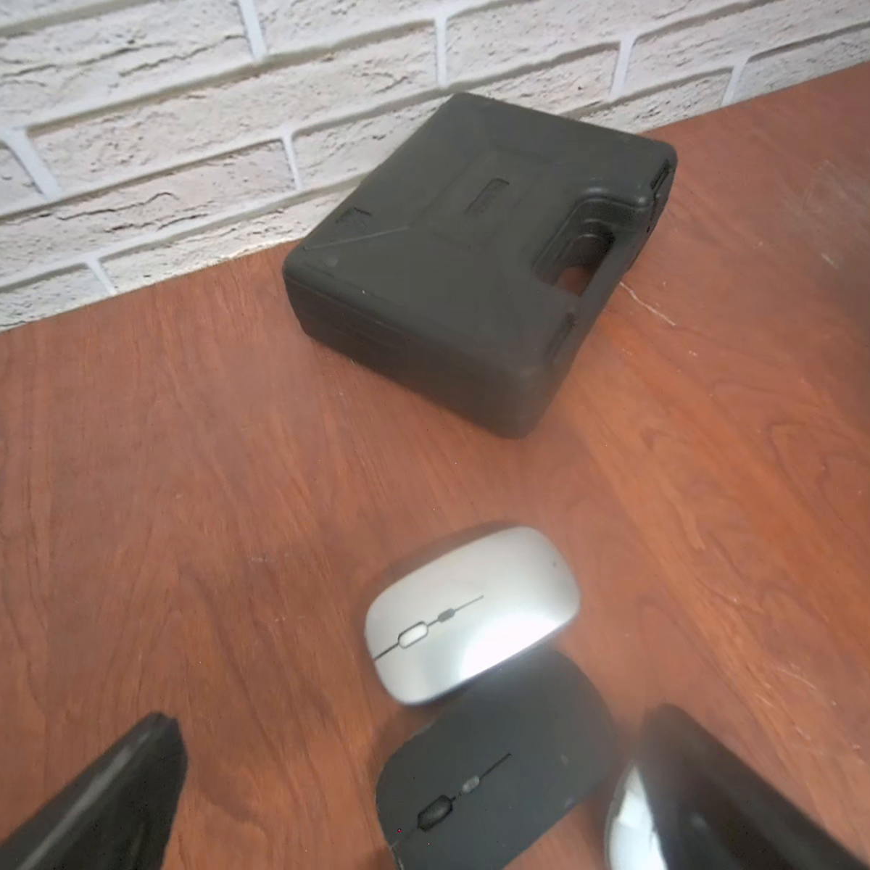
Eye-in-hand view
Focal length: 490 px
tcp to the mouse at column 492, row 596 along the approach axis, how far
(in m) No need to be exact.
The mouse at column 492, row 596: 0.12 m.
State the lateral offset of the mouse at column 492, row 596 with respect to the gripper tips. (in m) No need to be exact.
Best guess: 0.04 m right.
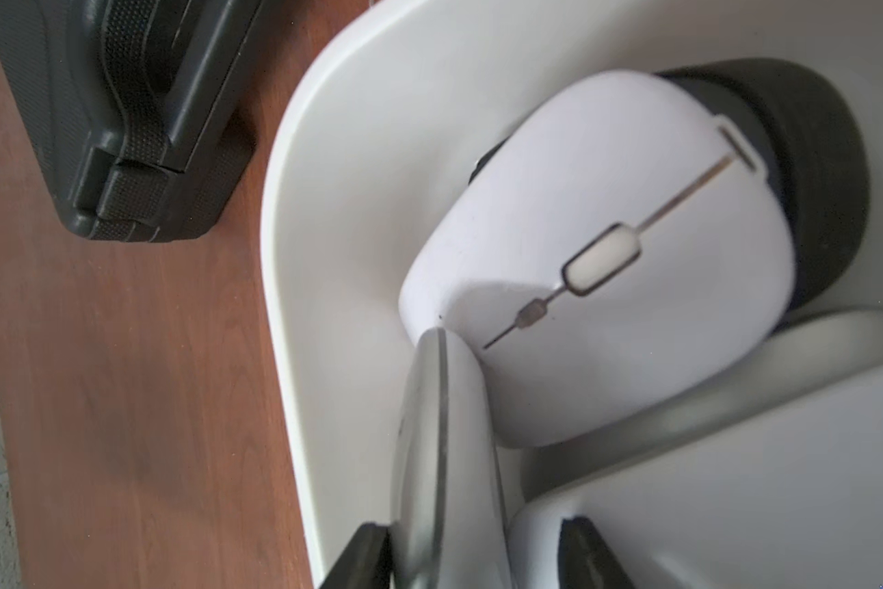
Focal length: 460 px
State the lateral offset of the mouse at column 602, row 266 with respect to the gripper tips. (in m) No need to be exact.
Best guess: 0.02 m right.
